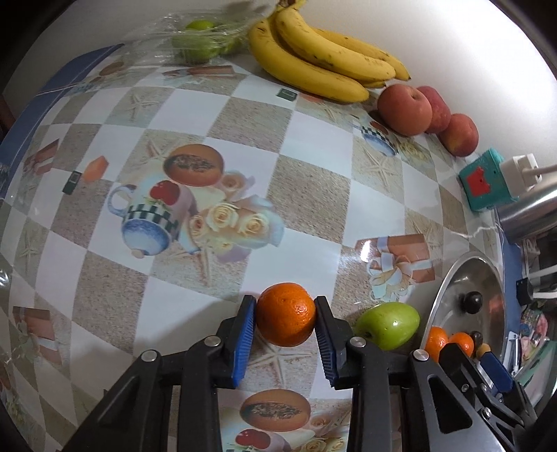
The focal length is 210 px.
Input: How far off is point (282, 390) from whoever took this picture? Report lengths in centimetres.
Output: around 12.8 centimetres
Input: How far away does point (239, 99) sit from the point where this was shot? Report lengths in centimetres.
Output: around 17.7 centimetres
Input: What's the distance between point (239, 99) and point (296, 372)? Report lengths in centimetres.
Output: around 24.9 centimetres
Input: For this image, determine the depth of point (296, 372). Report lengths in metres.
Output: around 0.134 metres
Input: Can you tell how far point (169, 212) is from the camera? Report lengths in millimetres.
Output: around 141 millimetres
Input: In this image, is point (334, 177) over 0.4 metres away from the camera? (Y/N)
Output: N
